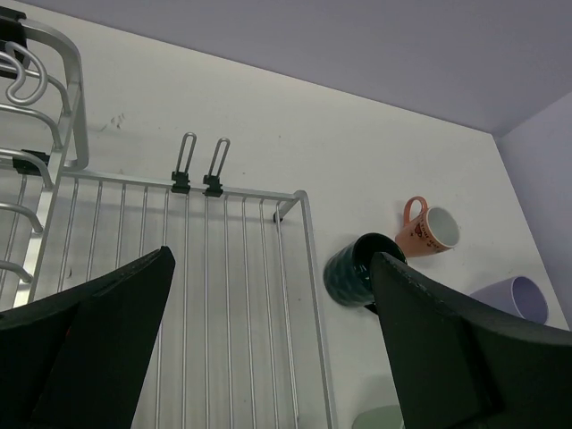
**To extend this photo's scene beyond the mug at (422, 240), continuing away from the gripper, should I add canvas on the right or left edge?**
Right

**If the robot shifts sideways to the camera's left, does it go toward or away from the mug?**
Away from

